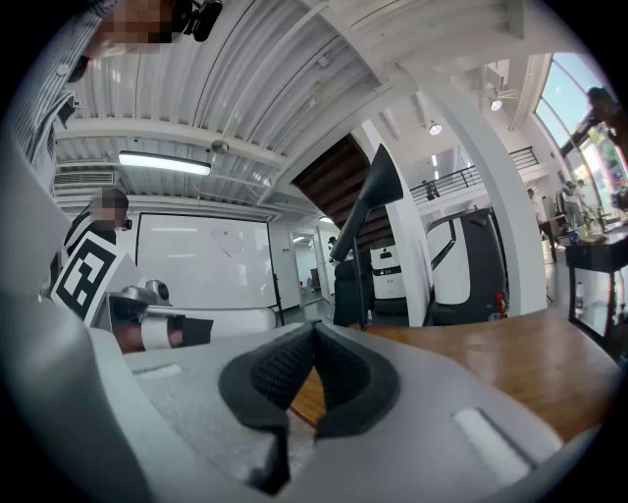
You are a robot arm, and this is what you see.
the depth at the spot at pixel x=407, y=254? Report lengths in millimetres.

1148 millimetres

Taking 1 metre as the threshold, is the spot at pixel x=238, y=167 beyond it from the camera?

yes

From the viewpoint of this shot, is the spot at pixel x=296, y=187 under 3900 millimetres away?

yes

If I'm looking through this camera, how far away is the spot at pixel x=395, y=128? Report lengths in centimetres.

383.4 centimetres

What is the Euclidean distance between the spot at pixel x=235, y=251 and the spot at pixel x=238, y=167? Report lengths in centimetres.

165.4 centimetres

